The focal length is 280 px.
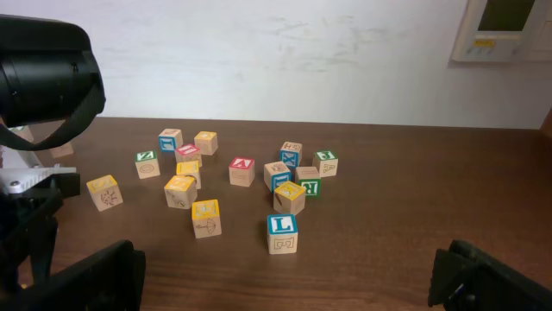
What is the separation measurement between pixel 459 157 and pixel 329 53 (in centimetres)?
31.7

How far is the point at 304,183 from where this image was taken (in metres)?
0.385

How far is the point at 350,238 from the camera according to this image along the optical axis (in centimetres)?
32.9

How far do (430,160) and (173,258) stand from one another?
17.84 inches

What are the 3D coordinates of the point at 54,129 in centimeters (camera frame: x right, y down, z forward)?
(-46.4, -5.4, 58.8)

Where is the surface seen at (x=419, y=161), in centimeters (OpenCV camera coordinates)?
(26.2, 1.2, 49.9)

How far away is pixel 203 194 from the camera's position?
1.315 ft

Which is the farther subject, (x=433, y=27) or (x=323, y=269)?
(x=433, y=27)

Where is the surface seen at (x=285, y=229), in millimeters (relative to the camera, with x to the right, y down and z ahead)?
(13, 80, 299)

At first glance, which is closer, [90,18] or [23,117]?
[23,117]

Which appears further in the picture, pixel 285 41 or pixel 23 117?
pixel 285 41

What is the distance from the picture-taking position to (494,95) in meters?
0.612

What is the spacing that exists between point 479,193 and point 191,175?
1.404ft

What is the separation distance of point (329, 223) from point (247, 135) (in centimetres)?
29.0

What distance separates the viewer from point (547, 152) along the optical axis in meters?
0.547

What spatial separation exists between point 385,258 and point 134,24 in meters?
0.600

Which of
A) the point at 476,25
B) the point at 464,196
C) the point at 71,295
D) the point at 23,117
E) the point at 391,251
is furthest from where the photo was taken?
the point at 476,25

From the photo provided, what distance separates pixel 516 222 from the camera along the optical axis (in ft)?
1.186

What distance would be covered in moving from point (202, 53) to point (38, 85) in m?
0.452

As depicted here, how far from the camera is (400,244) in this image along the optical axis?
0.324 m

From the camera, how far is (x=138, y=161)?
16.69 inches

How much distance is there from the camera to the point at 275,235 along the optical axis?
11.58 inches

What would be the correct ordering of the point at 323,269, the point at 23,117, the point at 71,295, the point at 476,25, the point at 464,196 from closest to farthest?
the point at 71,295 → the point at 23,117 → the point at 323,269 → the point at 464,196 → the point at 476,25
